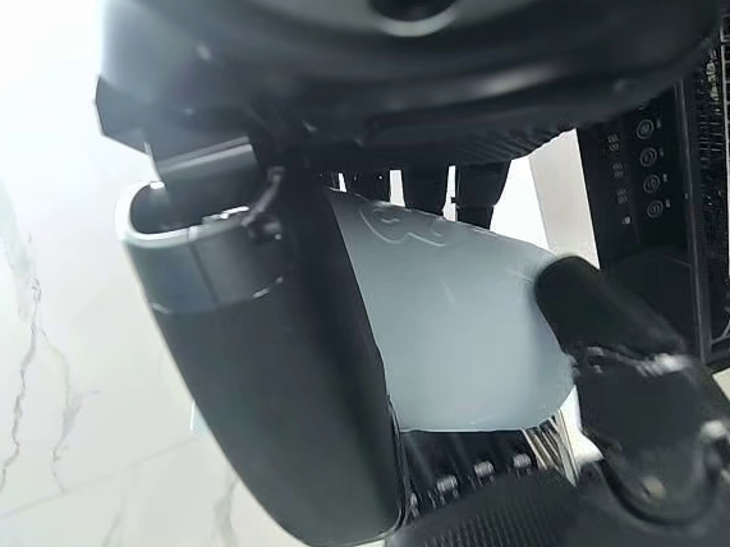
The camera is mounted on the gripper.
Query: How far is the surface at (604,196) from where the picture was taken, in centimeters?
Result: 32.5
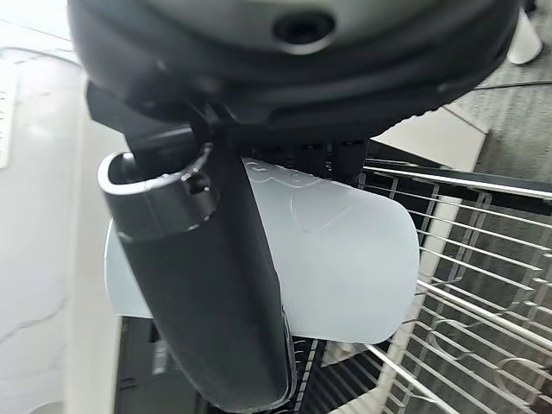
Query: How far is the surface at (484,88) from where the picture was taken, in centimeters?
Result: 58.6
